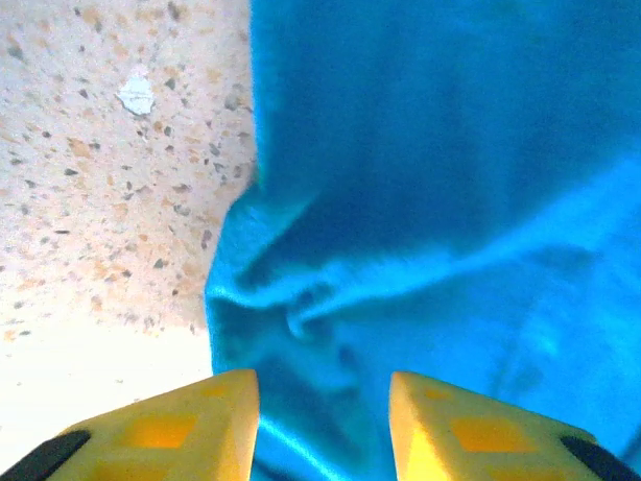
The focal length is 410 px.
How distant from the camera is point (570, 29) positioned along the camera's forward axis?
0.094 metres

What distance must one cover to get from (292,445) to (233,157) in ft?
0.265

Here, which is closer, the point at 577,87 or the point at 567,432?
the point at 567,432

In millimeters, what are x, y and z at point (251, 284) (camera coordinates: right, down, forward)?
(-17, 11, 101)

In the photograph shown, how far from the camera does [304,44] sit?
0.294ft

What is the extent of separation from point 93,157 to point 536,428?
0.105 m

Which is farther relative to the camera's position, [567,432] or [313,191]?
[313,191]

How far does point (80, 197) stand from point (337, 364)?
7.8 cm

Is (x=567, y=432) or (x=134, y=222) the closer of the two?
(x=567, y=432)

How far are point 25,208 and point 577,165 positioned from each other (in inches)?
5.37

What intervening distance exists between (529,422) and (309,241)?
5.8cm

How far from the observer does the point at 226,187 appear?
0.100 metres

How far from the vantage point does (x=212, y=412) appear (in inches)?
2.75

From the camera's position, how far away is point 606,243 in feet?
0.362

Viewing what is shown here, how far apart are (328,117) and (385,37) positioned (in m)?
0.022

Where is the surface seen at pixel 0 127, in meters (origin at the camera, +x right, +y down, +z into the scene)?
(-0.072, -0.025, 0.090)

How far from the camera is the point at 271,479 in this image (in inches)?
4.66

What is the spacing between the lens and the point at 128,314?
106 mm

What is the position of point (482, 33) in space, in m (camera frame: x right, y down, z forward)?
(0.037, -0.047, 0.093)

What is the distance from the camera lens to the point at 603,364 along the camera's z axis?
0.124 metres

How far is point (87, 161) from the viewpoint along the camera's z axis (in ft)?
0.309
